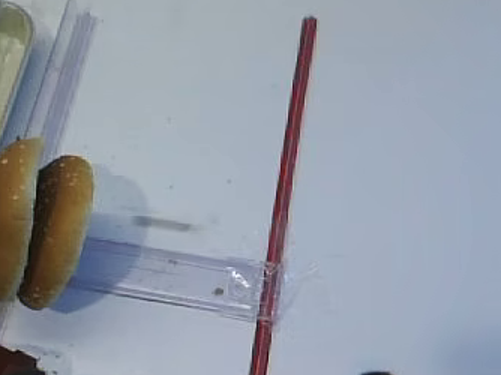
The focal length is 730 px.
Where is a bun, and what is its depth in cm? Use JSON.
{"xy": [65, 183], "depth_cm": 40.6}
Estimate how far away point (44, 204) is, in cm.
40.2
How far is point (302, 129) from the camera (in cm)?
52.2
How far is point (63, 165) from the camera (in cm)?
41.7
